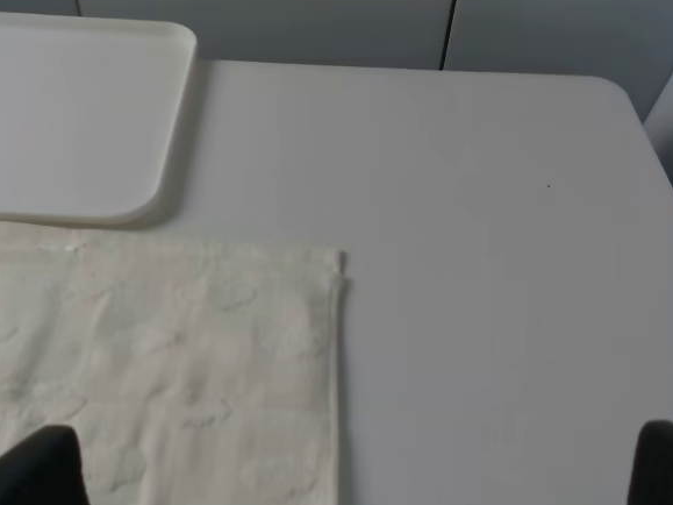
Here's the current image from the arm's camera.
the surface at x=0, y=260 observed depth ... 46.5 cm
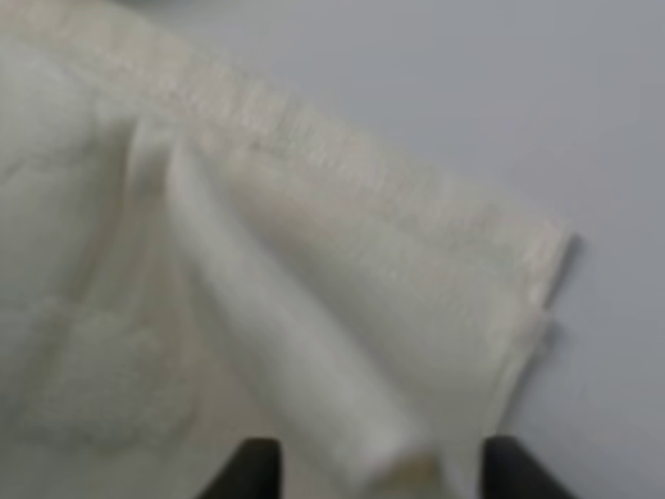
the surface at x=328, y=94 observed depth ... 20.0 cm
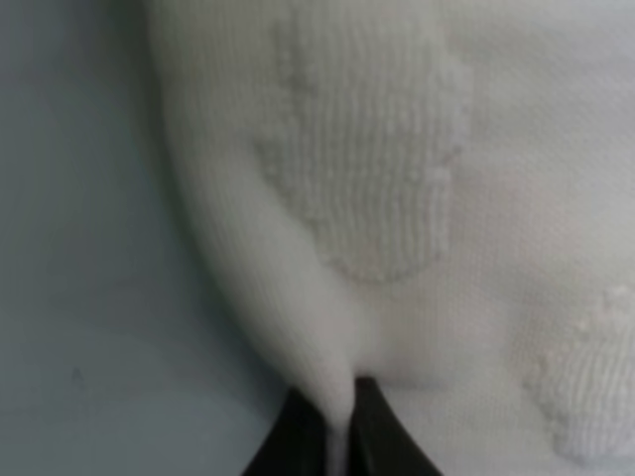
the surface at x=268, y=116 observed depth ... 9.7 cm
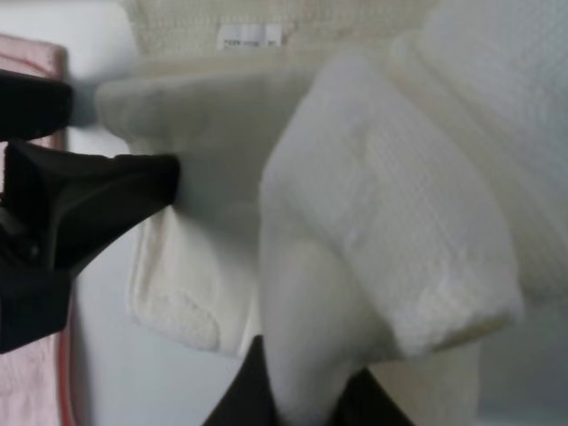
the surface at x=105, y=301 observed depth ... 27.9 cm
